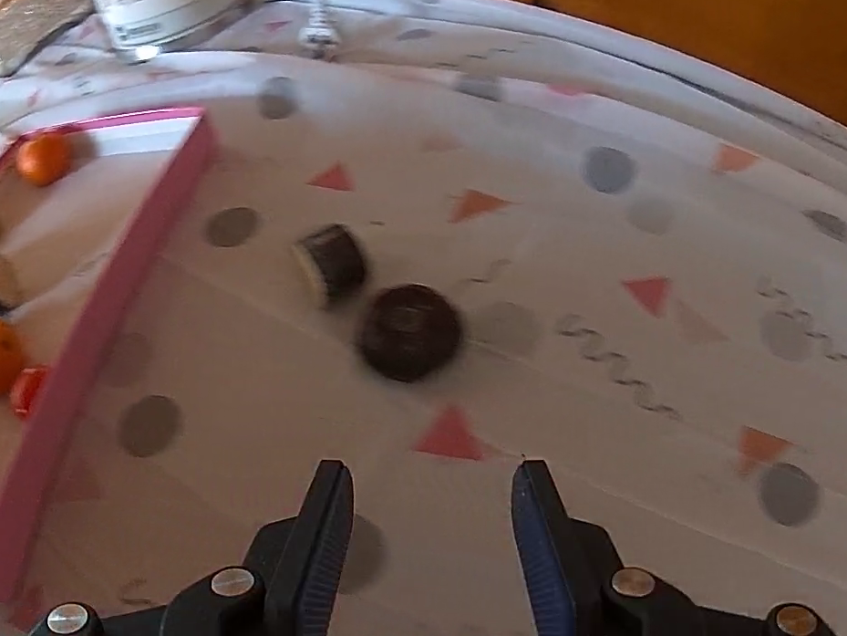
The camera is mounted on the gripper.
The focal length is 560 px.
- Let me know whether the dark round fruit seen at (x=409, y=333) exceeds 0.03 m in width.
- Yes
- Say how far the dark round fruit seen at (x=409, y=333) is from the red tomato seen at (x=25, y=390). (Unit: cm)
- 17.6 cm
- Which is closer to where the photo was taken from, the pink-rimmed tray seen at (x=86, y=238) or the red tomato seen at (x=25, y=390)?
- Pretty sure it's the red tomato.
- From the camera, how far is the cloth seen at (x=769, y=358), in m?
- I'd say 0.240 m.
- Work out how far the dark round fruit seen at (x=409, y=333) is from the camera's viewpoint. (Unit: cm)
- 22.7 cm.
